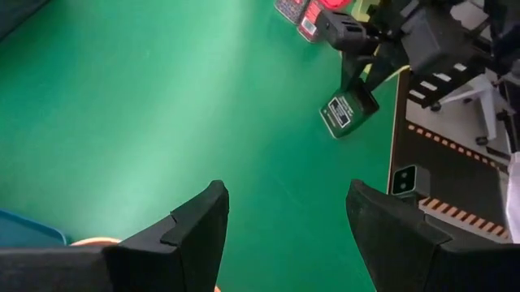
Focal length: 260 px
How far is the blue tray seen at (24, 234) from the fingertips, broken down into sideways, up-down and forward-back? (in centimetres) left 25.4 centimetres, down 11.8 centimetres, forward 12.3 centimetres
